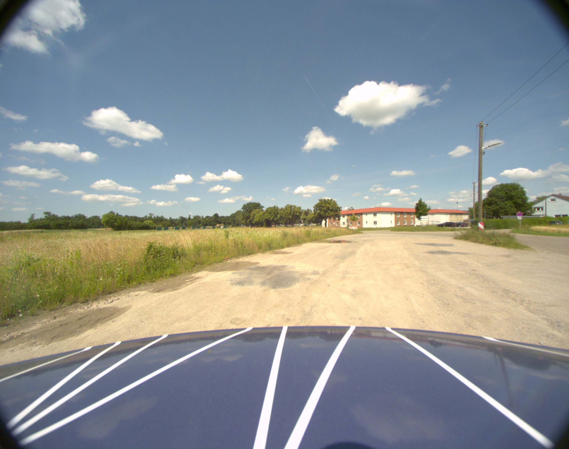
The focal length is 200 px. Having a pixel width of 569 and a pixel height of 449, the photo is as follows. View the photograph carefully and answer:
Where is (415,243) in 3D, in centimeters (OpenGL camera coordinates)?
(976, -125, -1507)

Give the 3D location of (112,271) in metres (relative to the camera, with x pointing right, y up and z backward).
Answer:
(-5.20, -1.34, -6.02)

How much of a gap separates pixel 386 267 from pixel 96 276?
934 cm

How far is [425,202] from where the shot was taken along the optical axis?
40135 millimetres

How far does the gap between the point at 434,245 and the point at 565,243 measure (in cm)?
643

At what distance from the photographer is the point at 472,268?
270 inches

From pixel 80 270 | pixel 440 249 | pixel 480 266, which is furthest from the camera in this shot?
pixel 440 249

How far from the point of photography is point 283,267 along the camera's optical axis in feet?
27.3

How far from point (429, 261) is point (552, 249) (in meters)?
7.58

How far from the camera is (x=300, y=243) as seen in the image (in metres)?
16.9

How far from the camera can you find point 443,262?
7.93 meters

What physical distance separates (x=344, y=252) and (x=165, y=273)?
8918mm

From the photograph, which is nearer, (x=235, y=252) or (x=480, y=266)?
(x=480, y=266)

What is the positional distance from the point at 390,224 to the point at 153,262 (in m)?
73.8

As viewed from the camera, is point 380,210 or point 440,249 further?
point 380,210

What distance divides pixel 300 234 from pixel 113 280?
48.3ft

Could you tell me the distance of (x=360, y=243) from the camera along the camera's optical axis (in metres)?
16.9

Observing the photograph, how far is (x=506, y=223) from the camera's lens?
1645 inches

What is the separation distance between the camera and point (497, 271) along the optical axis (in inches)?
257

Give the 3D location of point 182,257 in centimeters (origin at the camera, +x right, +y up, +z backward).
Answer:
(-401, -119, -780)

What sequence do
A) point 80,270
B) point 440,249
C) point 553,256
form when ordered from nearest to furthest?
point 80,270, point 553,256, point 440,249

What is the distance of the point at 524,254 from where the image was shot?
362 inches

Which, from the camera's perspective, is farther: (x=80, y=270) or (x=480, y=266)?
(x=480, y=266)
